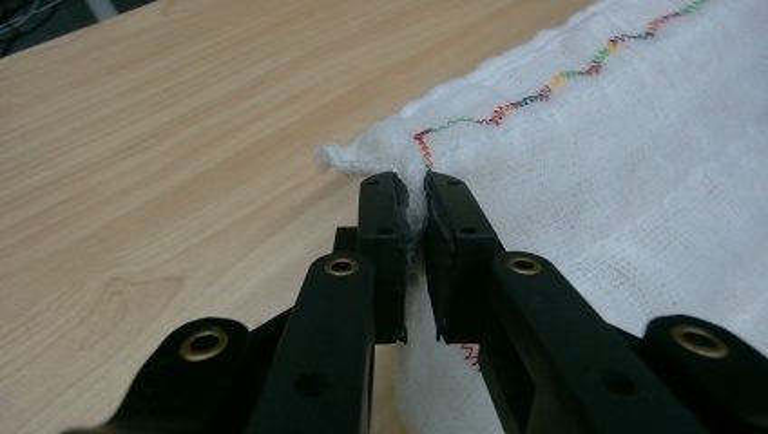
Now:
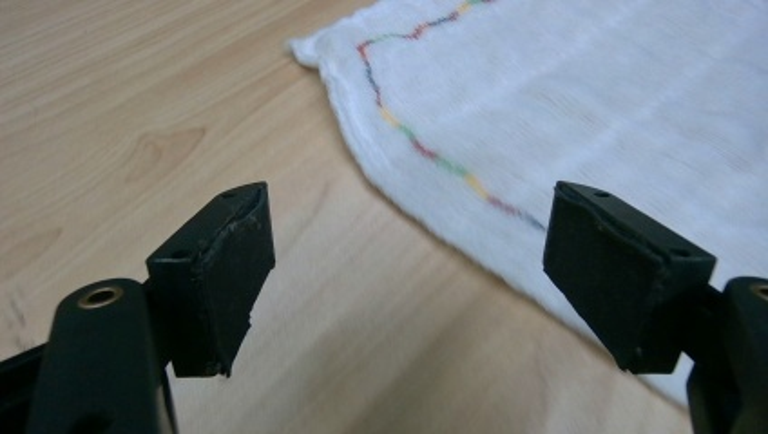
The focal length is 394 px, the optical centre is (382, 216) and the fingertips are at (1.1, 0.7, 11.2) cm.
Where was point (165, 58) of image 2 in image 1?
[154, 171]
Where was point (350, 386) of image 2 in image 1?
out of view
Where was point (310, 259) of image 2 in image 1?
out of view
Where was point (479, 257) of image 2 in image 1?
out of view
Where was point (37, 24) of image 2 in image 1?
[24, 115]
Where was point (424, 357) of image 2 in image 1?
out of view
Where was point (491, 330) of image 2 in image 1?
out of view
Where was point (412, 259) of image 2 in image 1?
out of view
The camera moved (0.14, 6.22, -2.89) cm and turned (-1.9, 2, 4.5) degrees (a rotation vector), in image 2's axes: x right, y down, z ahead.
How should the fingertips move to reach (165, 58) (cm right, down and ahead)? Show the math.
Match in image 1: (154, 171)
Lens distortion: small
With the camera's turn undone = (154, 171) rotated by (1.9, -2, -4.5) degrees = (131, 176)
Shift in y = 176 - 58 = 118 px
Pixels from centre = 176 - 216 = -40 px
Depth = (focal length * move down - pixels from centre * move ahead) / shift = (394 * 6.22 - (-40) * (-2.89)) / 118 = (2450.68 - 115.6) / 118 = 2335.08 / 118 = 19.8 cm
Right of the camera: about -11.1 cm
Down from the camera: about -8.0 cm
From the fingertips = (right, down, depth) - fingertips = (-11.1, -8.0, 19.8) - (1.1, 0.7, 11.2) = (-12.2, -8.7, 8.6) cm
Between the fingers? no
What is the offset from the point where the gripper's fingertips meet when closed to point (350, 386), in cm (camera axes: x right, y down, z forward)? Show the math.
Match in image 1: out of view, so can't triangulate
Depth: about 12.0 cm
Right of the camera = (x - centre x) * depth / focal length = (350 - 382) * 12.0 / 394 = -1.0 cm
Down from the camera = (y - centre y) * depth / focal length = (386 - 216) * 12.0 / 394 = 5.2 cm
From the fingertips = (right, down, depth) - fingertips = (-1.0, 5.2, 12.0) - (1.1, 0.7, 11.2) = (-2.1, 4.5, 0.8) cm
Between the fingers? no
